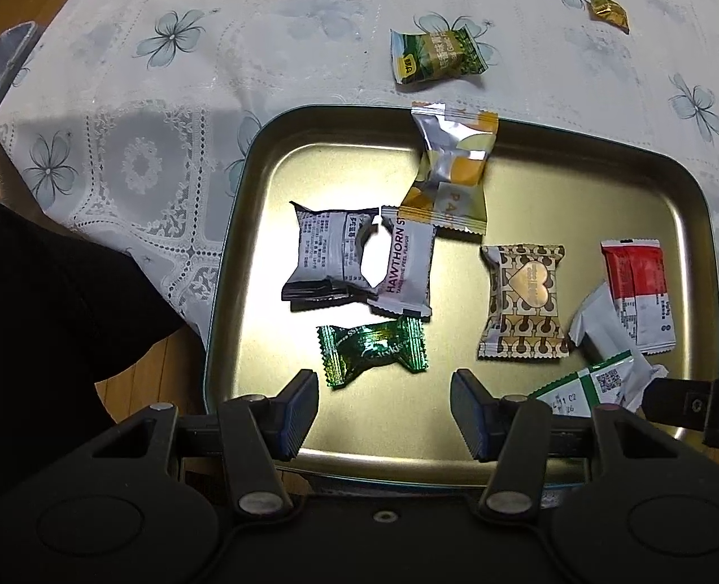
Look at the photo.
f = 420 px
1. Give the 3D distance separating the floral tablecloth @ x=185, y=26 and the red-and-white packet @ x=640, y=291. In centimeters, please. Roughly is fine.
43 cm.
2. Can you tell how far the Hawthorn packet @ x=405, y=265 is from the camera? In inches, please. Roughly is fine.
9 in.
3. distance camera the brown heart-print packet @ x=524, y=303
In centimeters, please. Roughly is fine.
23 cm.
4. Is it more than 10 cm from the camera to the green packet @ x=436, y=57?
Yes.
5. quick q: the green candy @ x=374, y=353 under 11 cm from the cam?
No.
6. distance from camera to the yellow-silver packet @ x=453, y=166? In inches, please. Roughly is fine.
9 in.
